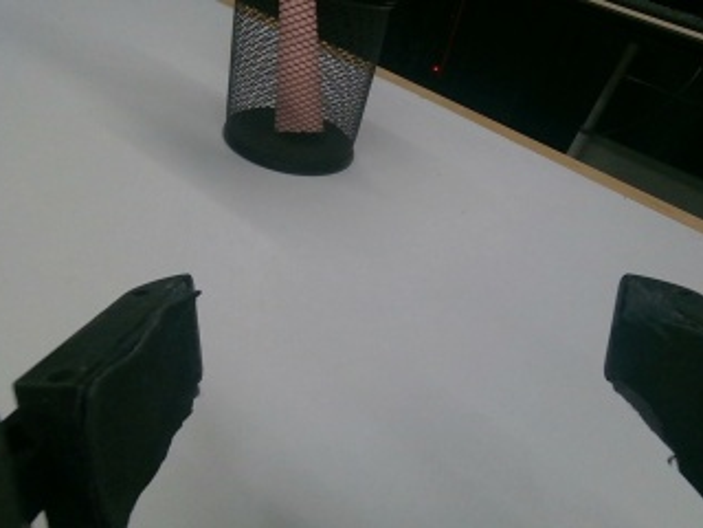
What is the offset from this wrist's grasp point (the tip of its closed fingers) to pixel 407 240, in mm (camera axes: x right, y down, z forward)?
(18, -19, 140)

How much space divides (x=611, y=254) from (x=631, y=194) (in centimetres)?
18.6

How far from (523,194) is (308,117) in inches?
6.45

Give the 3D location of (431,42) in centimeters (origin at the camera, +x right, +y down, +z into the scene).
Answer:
(31.0, -85.0, 182.3)

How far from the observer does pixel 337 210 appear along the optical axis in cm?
25.9

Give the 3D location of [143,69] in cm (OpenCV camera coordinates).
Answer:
(-14.9, -14.0, 34.6)

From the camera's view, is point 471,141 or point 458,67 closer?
point 471,141

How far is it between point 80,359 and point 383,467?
108 millimetres

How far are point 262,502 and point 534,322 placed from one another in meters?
0.148

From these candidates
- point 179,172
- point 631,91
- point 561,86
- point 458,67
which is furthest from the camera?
point 458,67

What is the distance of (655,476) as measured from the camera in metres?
0.168

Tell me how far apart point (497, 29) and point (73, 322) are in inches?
70.23

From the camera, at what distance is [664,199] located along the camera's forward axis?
146.7 cm

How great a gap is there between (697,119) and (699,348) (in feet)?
5.425

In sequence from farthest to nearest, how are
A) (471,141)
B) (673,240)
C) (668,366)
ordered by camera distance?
(471,141)
(673,240)
(668,366)

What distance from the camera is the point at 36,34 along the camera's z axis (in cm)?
35.0

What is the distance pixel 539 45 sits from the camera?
1.537m

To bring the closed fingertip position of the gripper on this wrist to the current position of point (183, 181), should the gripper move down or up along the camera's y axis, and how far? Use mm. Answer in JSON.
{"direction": "up", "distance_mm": 49}

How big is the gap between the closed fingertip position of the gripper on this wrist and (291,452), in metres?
0.068

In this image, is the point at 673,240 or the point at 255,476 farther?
the point at 673,240

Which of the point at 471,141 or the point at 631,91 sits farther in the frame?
the point at 631,91

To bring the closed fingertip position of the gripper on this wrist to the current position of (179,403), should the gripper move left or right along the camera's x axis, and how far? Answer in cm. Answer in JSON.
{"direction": "left", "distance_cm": 4.2}

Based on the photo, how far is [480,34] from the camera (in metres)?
1.680

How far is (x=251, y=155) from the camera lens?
27.7 cm

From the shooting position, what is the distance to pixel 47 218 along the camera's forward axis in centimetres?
20.1

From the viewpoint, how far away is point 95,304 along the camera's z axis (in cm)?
17.2

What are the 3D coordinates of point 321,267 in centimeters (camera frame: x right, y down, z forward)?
(-1.3, 0.1, 21.8)
